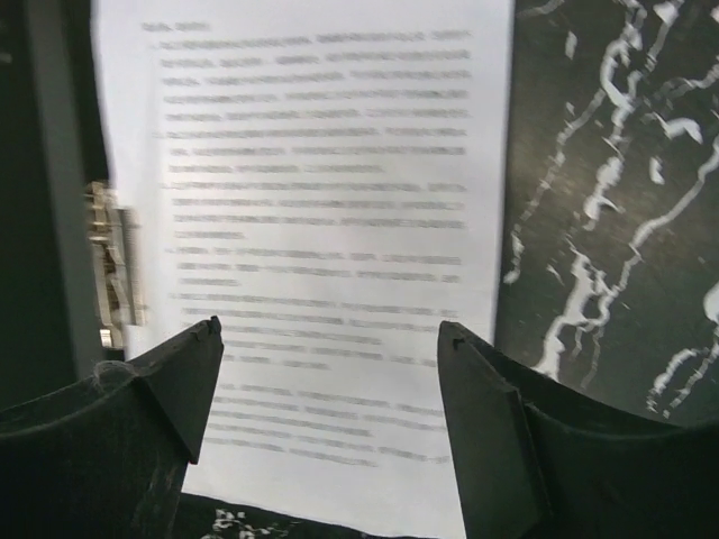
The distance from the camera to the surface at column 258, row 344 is 27.1 centimeters.
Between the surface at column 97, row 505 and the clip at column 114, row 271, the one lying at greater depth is the clip at column 114, row 271.
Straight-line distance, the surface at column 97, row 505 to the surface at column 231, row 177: 20.8 centimeters.
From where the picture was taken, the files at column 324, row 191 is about 25.1 centimeters away.
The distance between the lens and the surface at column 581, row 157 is 22.7 centimeters.
